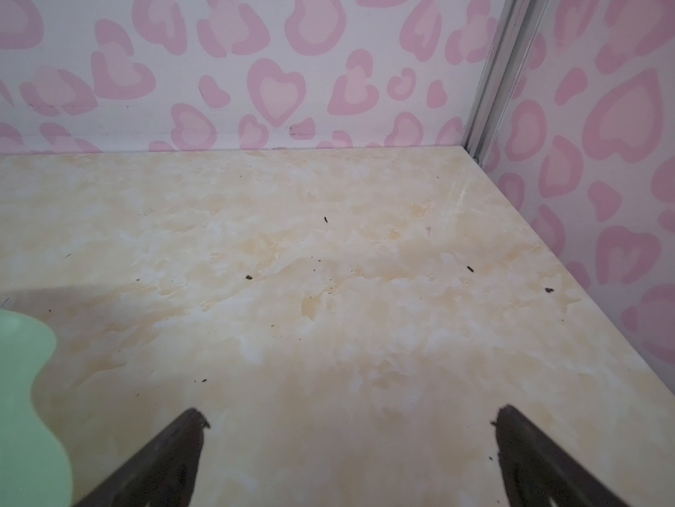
Of the two, the point at x=376, y=23 and the point at x=243, y=237, which one is farther back? Looks like the point at x=376, y=23.
Estimate the distance between the camera and the point at x=33, y=282. In inches, please. Somewhere near 9.4 inches.
quick q: the point at x=520, y=31 under 20 inches from the cam? Return a boolean. true
Tell which is farther away: the point at x=166, y=350 or the point at x=278, y=73. My answer is the point at x=278, y=73.
